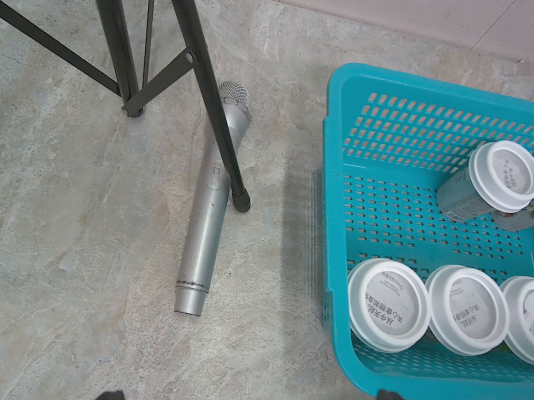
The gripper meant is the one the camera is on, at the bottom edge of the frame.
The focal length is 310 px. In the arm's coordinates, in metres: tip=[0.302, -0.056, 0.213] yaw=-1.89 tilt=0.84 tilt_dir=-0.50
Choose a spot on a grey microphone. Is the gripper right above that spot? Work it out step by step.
Grey microphone: pixel (209, 204)
Where the gripper would land: (209, 365)
Offset right in the picture ~ -0.008 m
Offset up in the picture ~ 0.134 m
Picture right, in the arm's axes = (cos(yaw), sin(yaw)) = (cos(-1.89), sin(-1.89)) = (-0.314, -0.949)
Picture up, in the arm's axes = (-sin(yaw), cos(yaw)) = (0.949, -0.314)
Move = offset right * picture right + offset up * picture up = -0.008 * (-0.314, -0.949) + 0.134 * (0.949, -0.314) = (0.130, -0.034) m
Target = tip + move = (0.302, -0.056) + (0.130, -0.034) = (0.432, -0.090) m
Length of the move = sqrt(0.130**2 + (-0.034)**2) = 0.134 m
Lined up (within 0.02 m)? 0.134 >= 0.02, so no
